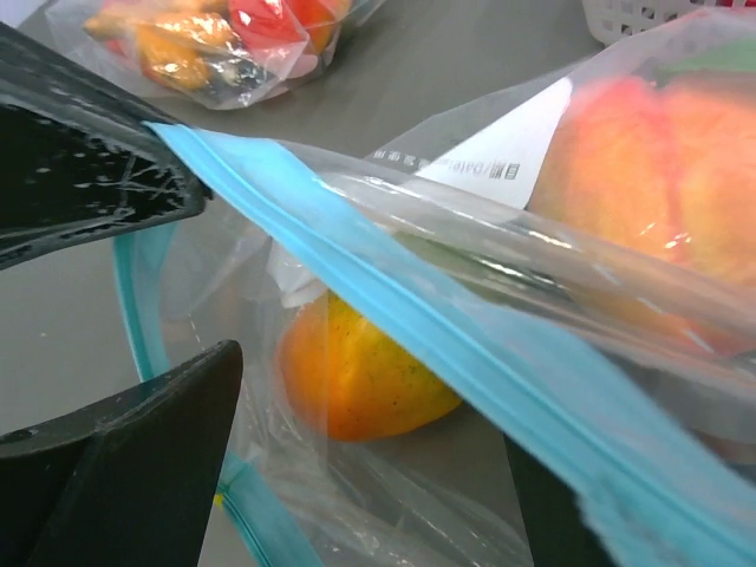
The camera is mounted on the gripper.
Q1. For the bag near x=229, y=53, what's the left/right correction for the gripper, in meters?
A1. left by 0.086m

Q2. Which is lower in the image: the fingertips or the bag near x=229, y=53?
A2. the fingertips

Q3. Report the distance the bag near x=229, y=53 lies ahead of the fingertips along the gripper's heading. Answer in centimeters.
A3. ~21.0cm

